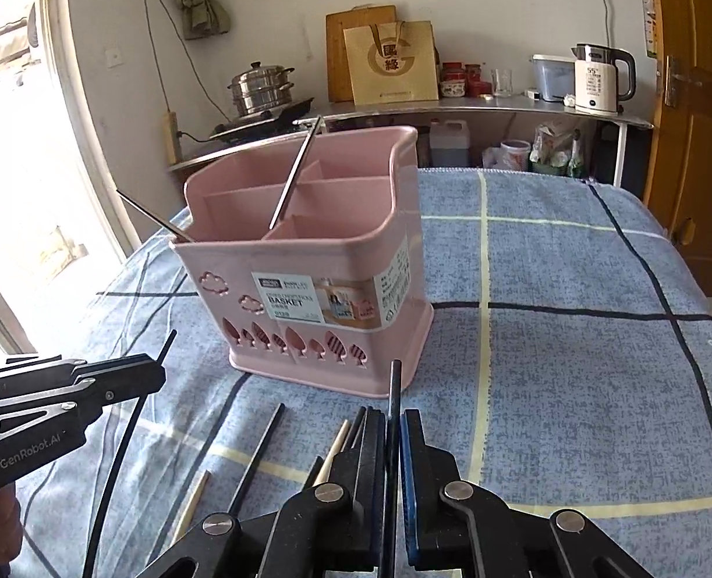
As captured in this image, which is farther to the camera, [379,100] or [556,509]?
[379,100]

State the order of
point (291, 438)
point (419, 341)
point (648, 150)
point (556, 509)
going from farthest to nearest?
1. point (648, 150)
2. point (419, 341)
3. point (291, 438)
4. point (556, 509)

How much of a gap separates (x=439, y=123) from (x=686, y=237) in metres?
1.10

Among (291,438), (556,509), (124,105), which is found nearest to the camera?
(556,509)

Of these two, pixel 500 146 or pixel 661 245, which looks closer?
pixel 661 245

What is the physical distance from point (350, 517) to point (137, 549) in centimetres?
19.7

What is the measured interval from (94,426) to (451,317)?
319 mm

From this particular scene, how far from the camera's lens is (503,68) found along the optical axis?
1.18 metres

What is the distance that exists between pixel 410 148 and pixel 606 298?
0.20 m

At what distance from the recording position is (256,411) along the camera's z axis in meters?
0.22

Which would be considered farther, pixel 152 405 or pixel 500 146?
pixel 500 146

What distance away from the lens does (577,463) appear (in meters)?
0.14

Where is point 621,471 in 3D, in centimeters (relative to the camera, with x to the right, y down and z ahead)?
(14.0, 9.3, 13.2)

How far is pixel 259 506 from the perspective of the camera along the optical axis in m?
0.17

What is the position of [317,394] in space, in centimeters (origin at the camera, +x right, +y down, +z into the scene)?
(-2.6, 6.8, 22.5)

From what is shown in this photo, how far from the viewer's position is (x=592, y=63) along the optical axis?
2.427 ft

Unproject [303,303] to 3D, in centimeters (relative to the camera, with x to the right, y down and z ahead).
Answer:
(-2.9, 0.8, 19.3)

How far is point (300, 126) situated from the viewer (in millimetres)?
1160

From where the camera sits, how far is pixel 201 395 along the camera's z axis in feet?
0.80

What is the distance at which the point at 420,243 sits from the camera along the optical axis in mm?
233

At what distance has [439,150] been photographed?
54.06 inches

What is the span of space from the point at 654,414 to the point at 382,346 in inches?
6.90

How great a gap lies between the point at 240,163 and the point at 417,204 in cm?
14.1
